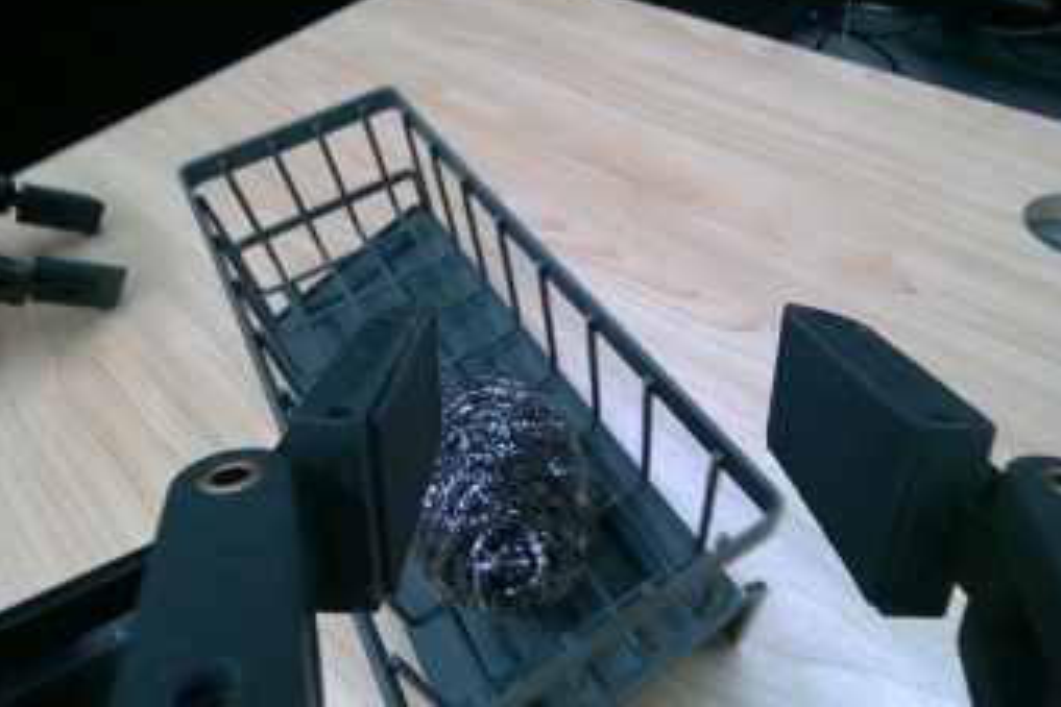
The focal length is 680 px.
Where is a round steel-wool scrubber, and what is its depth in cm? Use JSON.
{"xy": [505, 527], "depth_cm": 16.0}
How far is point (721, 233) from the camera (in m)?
0.353
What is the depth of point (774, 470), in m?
0.262
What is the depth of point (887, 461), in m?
0.074
